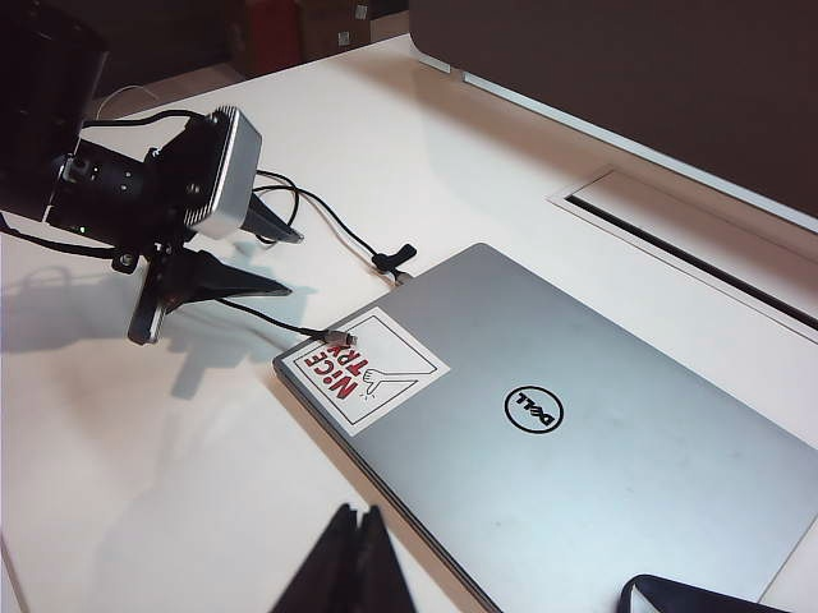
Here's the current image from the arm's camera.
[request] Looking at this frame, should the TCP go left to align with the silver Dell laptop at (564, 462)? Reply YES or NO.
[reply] NO.
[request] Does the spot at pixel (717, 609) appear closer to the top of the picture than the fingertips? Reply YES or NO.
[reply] NO.
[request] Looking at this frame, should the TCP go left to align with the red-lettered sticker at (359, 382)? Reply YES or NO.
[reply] YES.
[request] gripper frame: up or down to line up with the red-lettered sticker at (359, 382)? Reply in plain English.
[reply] In the tool frame, the vertical direction toward the red-lettered sticker at (359, 382) is down.
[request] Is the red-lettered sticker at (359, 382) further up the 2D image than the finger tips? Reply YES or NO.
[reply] YES.
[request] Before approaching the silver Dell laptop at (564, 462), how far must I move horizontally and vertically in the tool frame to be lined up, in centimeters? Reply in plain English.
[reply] The sideways and vertical offset from the gripper's axis to the silver Dell laptop at (564, 462) is 9.9 cm to the right and 19.9 cm down.
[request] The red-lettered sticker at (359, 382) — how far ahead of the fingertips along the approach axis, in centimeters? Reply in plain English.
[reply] The remaining forward travel before the fingers are even with the red-lettered sticker at (359, 382) is 26.5 cm.
